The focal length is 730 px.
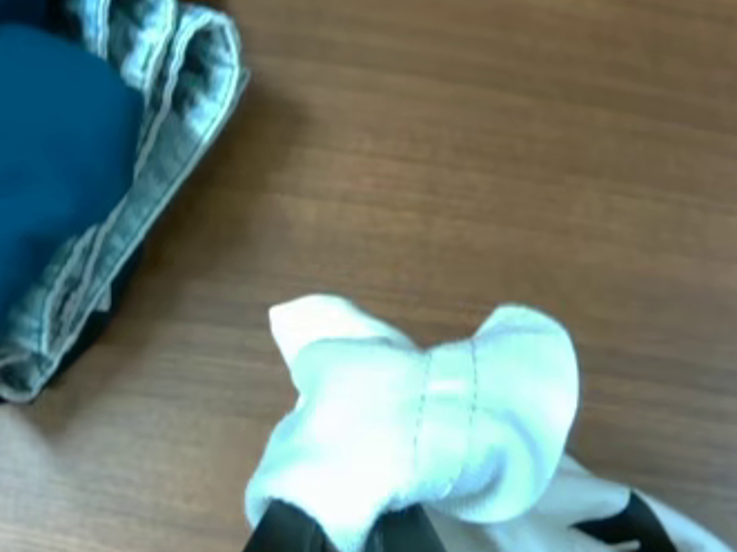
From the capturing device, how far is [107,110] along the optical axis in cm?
24.1

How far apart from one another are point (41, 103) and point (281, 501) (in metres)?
0.201

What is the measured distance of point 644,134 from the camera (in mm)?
372

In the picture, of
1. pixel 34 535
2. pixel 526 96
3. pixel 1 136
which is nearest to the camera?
pixel 1 136

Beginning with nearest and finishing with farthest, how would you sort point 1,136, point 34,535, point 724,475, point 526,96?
point 1,136
point 34,535
point 724,475
point 526,96

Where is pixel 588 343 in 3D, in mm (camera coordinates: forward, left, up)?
(347, -104, -32)

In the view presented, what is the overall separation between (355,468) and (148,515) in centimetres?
26.3

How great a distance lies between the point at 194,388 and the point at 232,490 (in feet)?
0.157

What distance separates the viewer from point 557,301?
0.350m

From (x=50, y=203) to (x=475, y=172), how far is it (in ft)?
0.667

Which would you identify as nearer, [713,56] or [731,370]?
[731,370]

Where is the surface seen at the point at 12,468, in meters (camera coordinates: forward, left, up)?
(0.314, 0.155, -0.084)

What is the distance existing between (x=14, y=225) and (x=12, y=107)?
0.039 m

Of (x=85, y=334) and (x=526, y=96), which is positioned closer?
(x=85, y=334)

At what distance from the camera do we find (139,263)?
13.24 inches

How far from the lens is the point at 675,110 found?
37.6 centimetres

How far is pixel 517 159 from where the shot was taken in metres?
0.363

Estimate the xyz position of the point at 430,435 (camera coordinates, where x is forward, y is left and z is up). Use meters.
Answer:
(0.091, -0.008, -0.020)

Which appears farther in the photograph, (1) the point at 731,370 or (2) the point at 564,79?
(2) the point at 564,79

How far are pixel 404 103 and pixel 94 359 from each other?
0.634 feet

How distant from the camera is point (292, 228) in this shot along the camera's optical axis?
0.346m

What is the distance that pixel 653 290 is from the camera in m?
0.355

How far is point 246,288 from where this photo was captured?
33.9 centimetres
